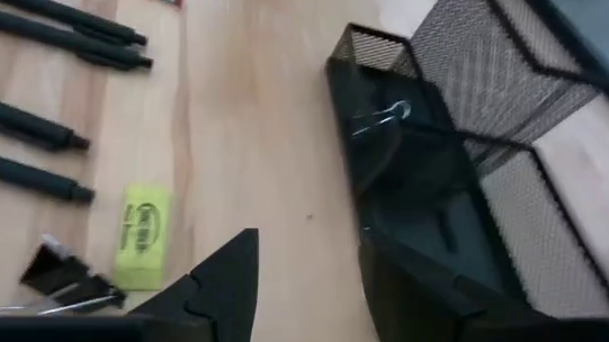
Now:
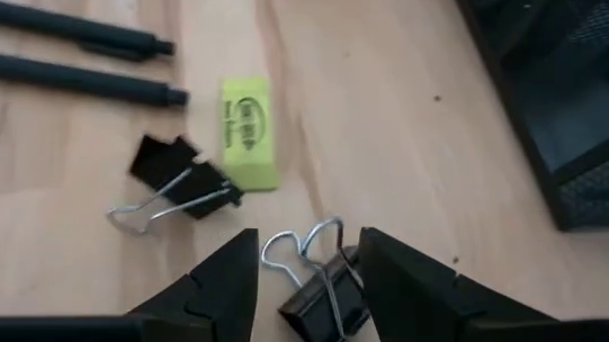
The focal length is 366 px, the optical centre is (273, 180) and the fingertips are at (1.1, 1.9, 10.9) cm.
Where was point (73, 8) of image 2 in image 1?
out of view
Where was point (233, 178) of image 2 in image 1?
[121, 282]
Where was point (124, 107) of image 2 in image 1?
[29, 194]
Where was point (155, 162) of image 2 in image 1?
[48, 275]
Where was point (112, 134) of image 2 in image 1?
[13, 222]
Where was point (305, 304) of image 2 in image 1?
out of view
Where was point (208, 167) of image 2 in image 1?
[98, 278]
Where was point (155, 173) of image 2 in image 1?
[47, 284]
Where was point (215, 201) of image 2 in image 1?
[100, 304]
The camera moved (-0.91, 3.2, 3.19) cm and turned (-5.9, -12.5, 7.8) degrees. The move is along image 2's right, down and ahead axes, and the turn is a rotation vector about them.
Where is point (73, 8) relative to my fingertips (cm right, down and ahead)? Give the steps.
In image 1: out of view, so can't triangulate
Depth ≈ 17.6 cm
Right of the camera ≈ -9.7 cm
Down from the camera ≈ -8.4 cm
Offset = (right, down, depth) - fingertips = (-9.7, -8.4, 17.6) - (1.1, 1.9, 10.9) = (-10.8, -10.3, 6.7) cm
Would the fingertips close on that exact spot? no
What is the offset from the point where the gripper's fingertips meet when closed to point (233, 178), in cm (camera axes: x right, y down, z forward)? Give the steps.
In image 1: (121, 282)
Lens distortion: small
With the camera's turn undone = (121, 282) rotated by (5.9, 12.5, -7.8) degrees = (222, 250)
Parallax in y = 250 - 178 = 72 px
Pixels from centre = 250 - 180 = 70 px
Depth = (focal length · move down - pixels from centre · move ahead) / parallax = (366 · 3.2 - 70 · 3.19) / 72 = (1171.2 - 223.3) / 72 = 947.9 / 72 = 13.2 cm
Right of the camera = (x - centre x) · depth / focal length = (233 - 273) · 13.2 / 366 = -1.4 cm
Down from the camera = (y - centre y) · depth / focal length = (178 - 180) · 13.2 / 366 = -0.1 cm
Offset = (right, down, depth) - fingertips = (-1.4, -0.1, 13.2) - (1.1, 1.9, 10.9) = (-2.5, -2.0, 2.3) cm
Would the fingertips close on that exact spot? no
